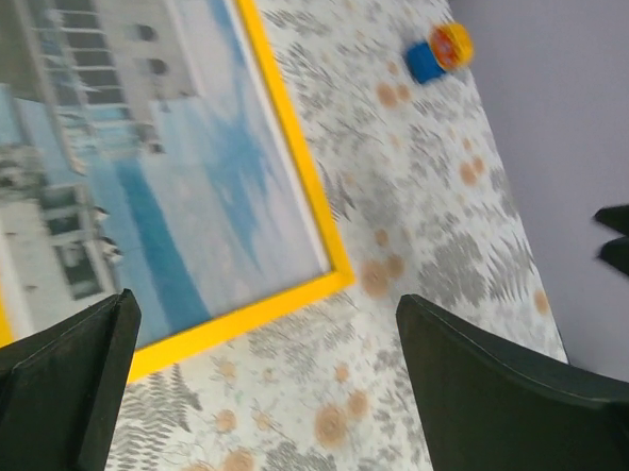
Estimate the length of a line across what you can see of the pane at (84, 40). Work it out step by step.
Actual span ≈ 3.1 cm
Endpoints: (67, 40), (103, 40)
Span in the image = 103 - 67 = 36 px
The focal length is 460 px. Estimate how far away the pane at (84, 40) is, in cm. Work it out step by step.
Depth = focal length · actual span / span in the image = 460 · 3.1 / 36 = 39.6 cm
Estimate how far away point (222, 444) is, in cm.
38.6
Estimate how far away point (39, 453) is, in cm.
8.7
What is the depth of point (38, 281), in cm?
33.8
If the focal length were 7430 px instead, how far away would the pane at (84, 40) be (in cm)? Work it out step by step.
Depth = focal length · actual span / span in the image = 7430 · 3.1 / 36 = 639.8 cm
